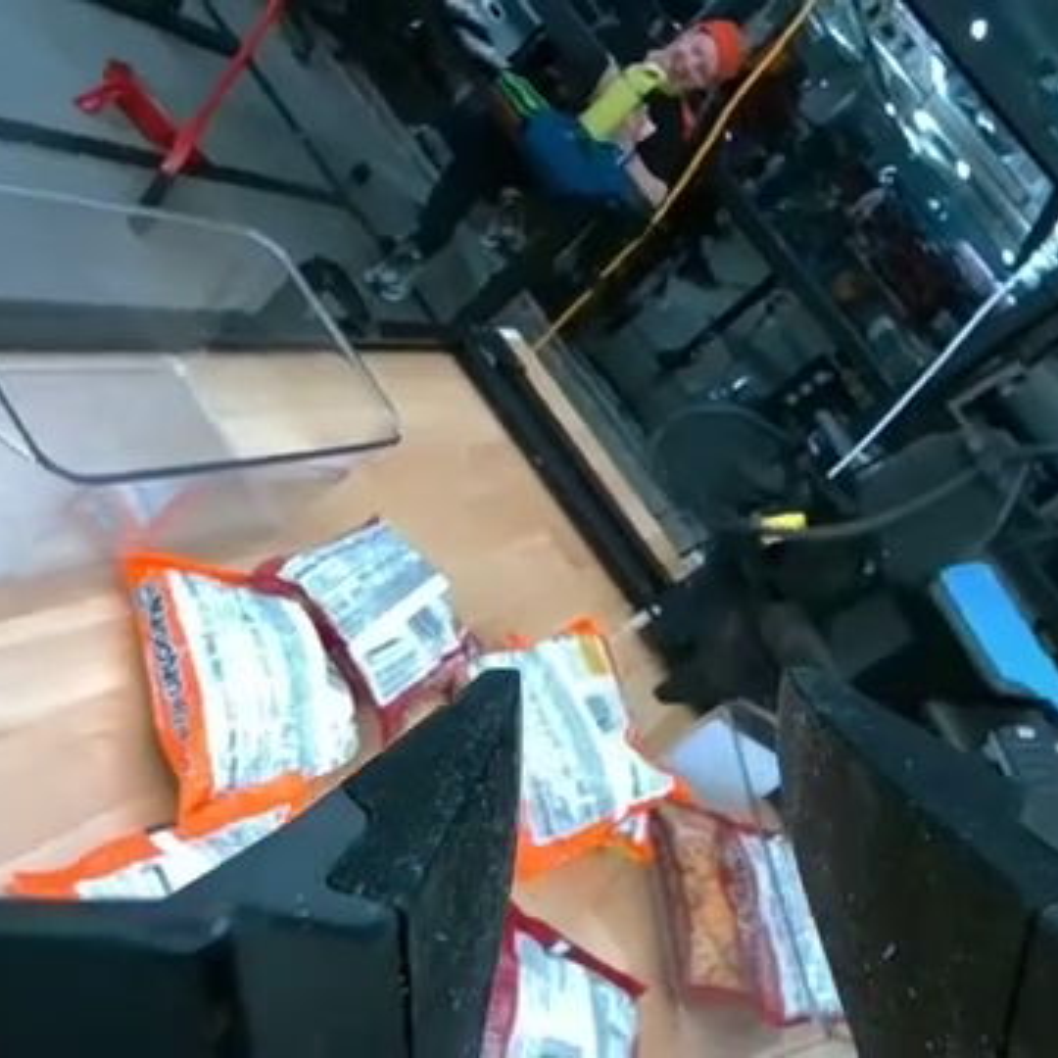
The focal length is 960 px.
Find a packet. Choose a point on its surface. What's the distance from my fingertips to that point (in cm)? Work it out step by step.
Where the fingertips would meet: at (646, 704), depth ≈ 11.0 cm
Packet: at (251, 700), depth ≈ 42.6 cm
Ahead = object depth - fingertip depth = 42.6 - 11.0 = 31.6 cm
Right of the fingertips ≈ -14.8 cm
Down from the fingertips ≈ 5.4 cm
Total distance = √(ahead² + right² + down²) = √(31.6² + (-14.8)² + 5.4²) = 35.3 cm
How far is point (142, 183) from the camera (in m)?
2.15
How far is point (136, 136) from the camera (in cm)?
222.8
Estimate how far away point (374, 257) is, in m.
2.78
